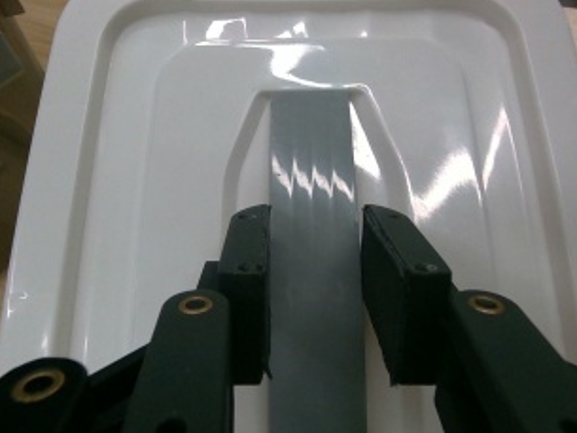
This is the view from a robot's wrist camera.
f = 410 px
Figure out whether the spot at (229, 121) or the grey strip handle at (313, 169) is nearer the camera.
the grey strip handle at (313, 169)
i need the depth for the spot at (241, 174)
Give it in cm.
approx. 13.1 centimeters
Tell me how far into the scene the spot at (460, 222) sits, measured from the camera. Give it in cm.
approx. 12.2 centimeters
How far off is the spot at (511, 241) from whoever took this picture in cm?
approx. 11.8 centimeters
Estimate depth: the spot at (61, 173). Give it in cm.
approx. 12.1 centimeters
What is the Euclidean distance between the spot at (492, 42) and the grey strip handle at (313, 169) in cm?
approx. 10.1 centimeters
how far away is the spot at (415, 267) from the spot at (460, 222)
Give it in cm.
approx. 5.6 centimeters
